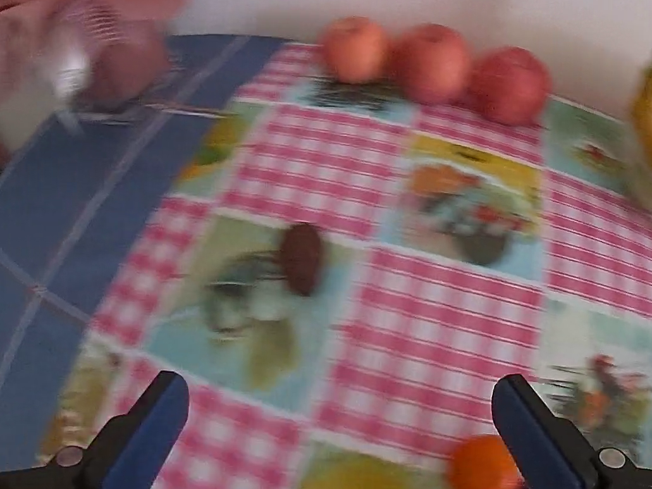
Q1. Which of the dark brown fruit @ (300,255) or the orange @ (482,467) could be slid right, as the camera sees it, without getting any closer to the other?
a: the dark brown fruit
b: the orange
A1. b

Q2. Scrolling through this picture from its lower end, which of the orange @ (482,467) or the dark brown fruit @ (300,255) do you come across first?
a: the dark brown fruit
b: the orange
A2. b

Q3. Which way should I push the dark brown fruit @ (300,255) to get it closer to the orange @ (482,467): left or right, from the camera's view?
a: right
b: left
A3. a

